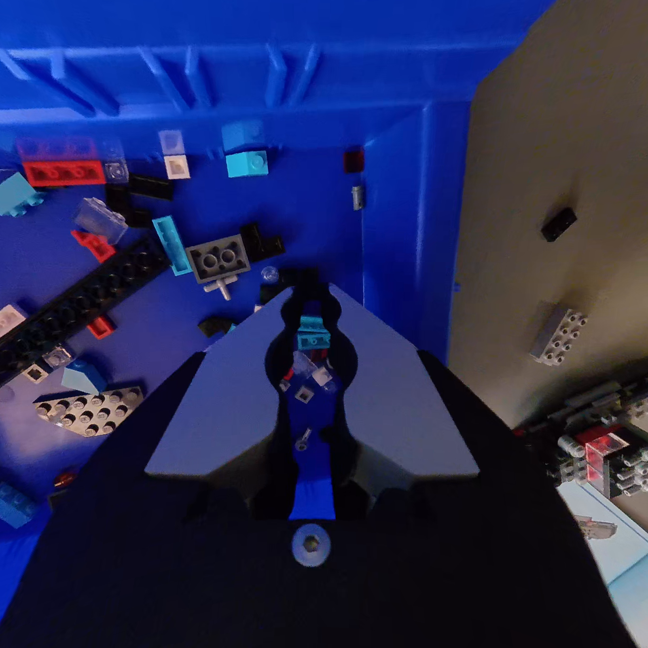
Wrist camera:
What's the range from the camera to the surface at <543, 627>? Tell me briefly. From the viewpoint of this photo, the surface at <543, 627> is 4.3 cm away.
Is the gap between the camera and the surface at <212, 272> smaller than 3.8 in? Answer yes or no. no
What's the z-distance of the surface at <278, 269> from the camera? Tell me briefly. Seen from the camera, the surface at <278, 269> lies at a depth of 15.2 cm.
